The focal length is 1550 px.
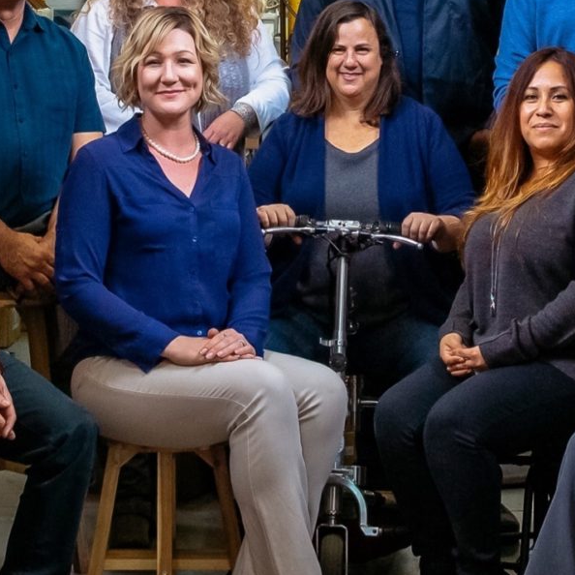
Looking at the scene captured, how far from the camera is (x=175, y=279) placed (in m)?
3.84

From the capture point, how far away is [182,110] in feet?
12.8

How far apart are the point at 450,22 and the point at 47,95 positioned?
1.30 meters

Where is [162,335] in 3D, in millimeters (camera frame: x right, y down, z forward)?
(-299, 114, 3736)

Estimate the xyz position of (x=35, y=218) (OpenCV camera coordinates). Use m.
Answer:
(-0.69, -0.19, 4.30)

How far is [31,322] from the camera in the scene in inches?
173

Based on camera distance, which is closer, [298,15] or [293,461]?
[293,461]

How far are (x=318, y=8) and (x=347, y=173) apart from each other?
83 cm

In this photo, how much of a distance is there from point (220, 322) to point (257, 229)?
26 centimetres

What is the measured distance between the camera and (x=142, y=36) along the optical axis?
3856 millimetres

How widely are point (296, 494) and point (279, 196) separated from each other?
1.03 meters

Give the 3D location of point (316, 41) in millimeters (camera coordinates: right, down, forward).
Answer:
(79, -686, 4278)

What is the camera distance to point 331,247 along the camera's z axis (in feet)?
13.4

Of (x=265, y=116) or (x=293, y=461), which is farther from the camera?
(x=265, y=116)

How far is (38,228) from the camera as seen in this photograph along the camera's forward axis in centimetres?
429

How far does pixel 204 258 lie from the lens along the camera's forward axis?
3871mm

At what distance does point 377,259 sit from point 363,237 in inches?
8.7

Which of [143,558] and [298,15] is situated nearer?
[143,558]

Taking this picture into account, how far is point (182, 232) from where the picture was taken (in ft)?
12.6

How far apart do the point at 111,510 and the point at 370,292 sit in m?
0.94

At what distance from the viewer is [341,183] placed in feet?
14.0
